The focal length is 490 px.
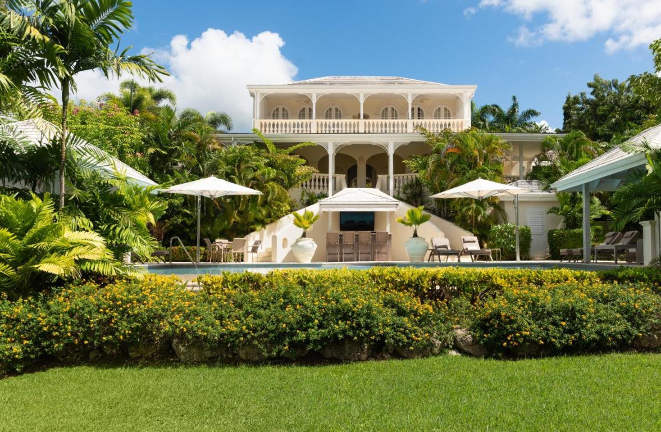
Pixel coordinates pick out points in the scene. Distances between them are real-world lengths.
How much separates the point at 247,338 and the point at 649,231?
8.56 metres

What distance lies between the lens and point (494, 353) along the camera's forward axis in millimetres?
6438

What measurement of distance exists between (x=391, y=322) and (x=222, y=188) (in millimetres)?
9351

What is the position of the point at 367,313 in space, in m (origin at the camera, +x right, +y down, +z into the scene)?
(0.49, 1.25, 6.37)

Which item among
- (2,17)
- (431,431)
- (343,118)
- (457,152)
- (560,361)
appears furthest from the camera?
(343,118)

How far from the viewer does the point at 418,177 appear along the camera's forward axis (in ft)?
71.3

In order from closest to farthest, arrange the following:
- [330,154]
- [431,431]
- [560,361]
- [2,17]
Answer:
[431,431]
[560,361]
[2,17]
[330,154]

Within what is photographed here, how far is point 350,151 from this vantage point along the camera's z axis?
27793 mm

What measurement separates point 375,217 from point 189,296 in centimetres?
1458

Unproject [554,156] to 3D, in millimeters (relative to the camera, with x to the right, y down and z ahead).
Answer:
(10458, -2807, 22552)

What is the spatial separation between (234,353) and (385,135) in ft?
60.4

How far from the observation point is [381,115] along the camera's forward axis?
94.8 ft

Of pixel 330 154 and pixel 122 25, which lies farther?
pixel 330 154

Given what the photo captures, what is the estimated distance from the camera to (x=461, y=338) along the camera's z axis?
6.65m

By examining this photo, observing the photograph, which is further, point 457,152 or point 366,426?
point 457,152

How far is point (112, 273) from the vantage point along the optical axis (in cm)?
722

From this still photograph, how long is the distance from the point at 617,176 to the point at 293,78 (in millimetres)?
22776

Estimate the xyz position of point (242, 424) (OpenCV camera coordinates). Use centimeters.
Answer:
(-75, 177, 429)

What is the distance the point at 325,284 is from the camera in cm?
738

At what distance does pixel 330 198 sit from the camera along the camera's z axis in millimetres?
18684

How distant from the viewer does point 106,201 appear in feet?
26.4

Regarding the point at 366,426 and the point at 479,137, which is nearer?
the point at 366,426

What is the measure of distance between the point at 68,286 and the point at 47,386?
190 cm
